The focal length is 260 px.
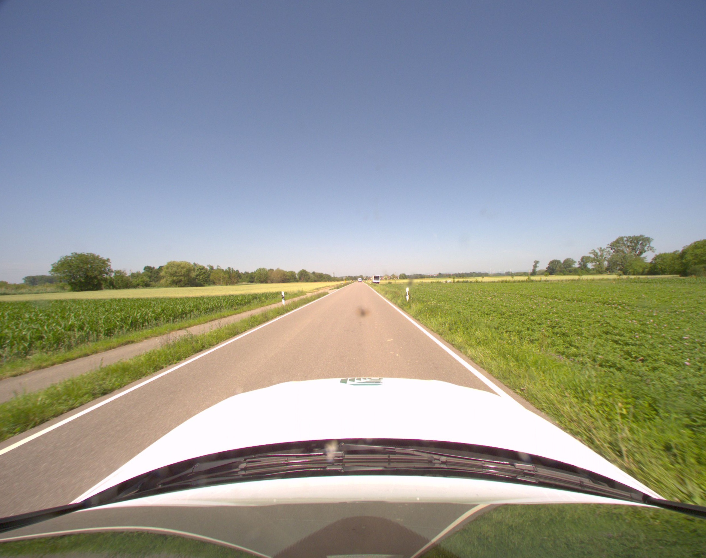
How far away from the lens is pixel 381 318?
1019 centimetres

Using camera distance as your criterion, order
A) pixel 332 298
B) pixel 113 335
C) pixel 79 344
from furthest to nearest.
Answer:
1. pixel 332 298
2. pixel 113 335
3. pixel 79 344

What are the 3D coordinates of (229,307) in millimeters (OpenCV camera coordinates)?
(-9036, 2071, 18599)

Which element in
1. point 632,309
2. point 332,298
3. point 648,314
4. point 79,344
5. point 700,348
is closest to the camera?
point 700,348

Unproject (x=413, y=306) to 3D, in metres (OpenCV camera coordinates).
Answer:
(2.49, 1.28, 11.78)

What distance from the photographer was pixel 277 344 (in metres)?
6.55

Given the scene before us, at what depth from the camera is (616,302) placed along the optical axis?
666 inches

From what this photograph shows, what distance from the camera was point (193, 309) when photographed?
48.1 feet

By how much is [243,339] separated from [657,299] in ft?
87.4

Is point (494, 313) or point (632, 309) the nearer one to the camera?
point (494, 313)

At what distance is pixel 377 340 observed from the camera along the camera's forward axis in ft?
21.4

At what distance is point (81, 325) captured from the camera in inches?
373

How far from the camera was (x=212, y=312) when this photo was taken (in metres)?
16.4

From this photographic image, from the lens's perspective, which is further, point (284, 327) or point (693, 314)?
point (693, 314)

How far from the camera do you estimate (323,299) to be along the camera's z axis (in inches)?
865

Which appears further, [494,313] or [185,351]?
[494,313]

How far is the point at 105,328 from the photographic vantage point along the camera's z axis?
377 inches

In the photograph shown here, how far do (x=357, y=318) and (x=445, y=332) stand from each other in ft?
14.0

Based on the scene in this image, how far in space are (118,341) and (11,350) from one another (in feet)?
9.01

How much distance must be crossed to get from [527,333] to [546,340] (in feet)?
2.65

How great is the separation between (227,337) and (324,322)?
3.25 m

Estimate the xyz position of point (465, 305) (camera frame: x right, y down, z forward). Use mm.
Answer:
(6210, 1617, 15185)

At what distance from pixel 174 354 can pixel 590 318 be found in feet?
46.5
